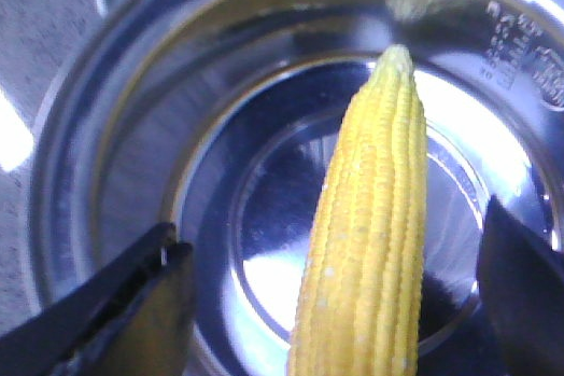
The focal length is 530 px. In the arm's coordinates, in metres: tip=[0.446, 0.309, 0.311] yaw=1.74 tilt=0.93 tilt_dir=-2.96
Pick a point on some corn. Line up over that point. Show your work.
Corn: at (354, 334)
Going straight down, the gripper lands at: (343, 337)
Error right in the image ≈ 0.004 m
Error up in the image ≈ 0.001 m
Image right, in the arm's axes = (cos(yaw), sin(yaw)) = (cos(1.74), sin(1.74)) = (-0.168, 0.986)
Image up, in the arm's axes = (-sin(yaw), cos(yaw)) = (-0.986, -0.168)
Move = error right * image right + error up * image up = 0.004 * (-0.168, 0.986) + 0.001 * (-0.986, -0.168) = (-0.002, 0.004) m
Target = tip + move = (0.446, 0.309) + (-0.002, 0.004) = (0.444, 0.313) m
Distance to move = sqrt((-0.002)^2 + 0.004^2) = 0.004 m
Already lined up (within 0.02 m)? 0.004 < 0.02, so yes
